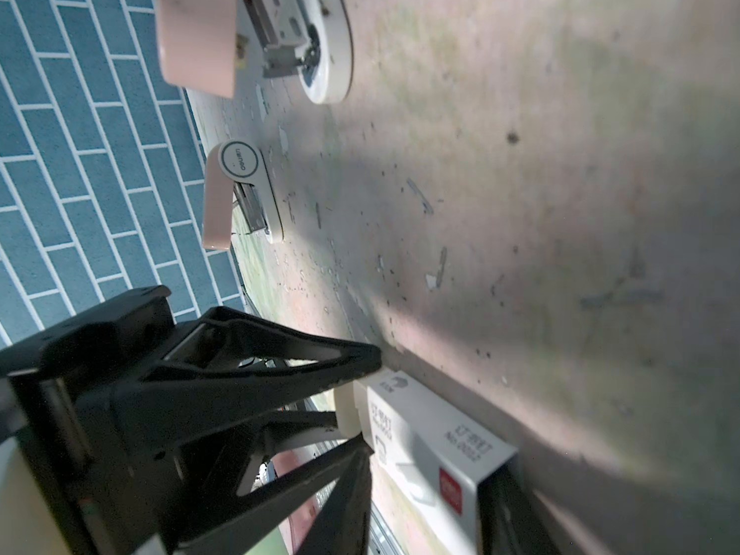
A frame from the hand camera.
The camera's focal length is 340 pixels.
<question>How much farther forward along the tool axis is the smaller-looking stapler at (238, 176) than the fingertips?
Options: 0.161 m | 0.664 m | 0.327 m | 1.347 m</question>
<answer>0.161 m</answer>
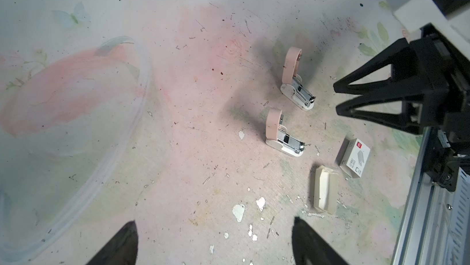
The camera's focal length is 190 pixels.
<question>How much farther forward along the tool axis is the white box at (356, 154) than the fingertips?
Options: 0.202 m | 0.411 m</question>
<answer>0.202 m</answer>
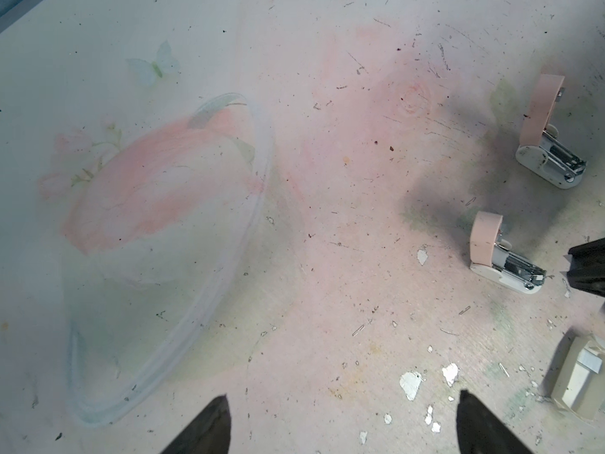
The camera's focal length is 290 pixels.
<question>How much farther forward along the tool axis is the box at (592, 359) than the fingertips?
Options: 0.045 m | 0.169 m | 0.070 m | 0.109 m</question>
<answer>0.109 m</answer>
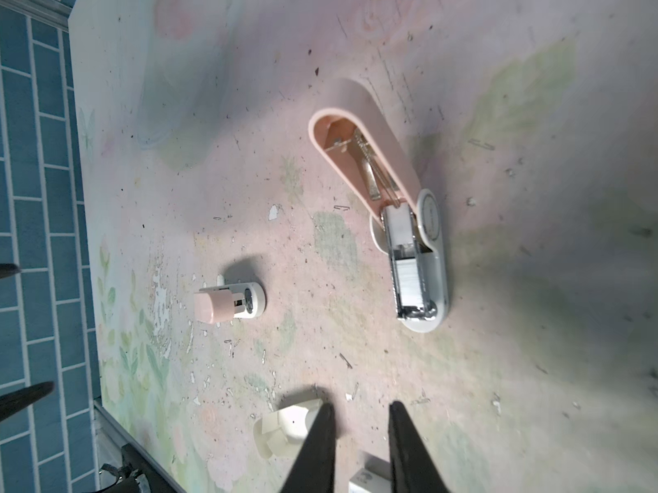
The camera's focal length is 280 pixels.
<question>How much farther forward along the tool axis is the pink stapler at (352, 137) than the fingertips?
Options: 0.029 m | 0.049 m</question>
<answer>0.049 m</answer>
